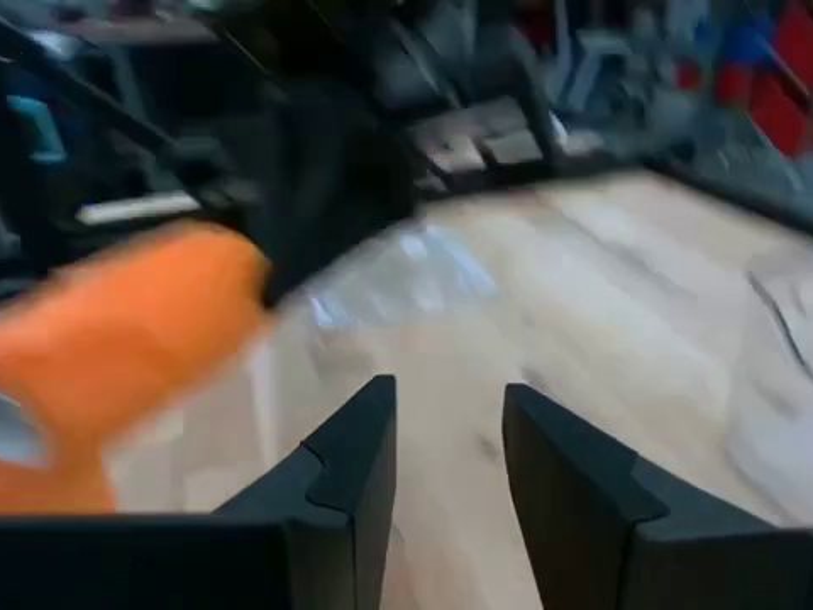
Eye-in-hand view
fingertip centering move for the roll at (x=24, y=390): 3.4 inches to the left / 0.0 inches up.
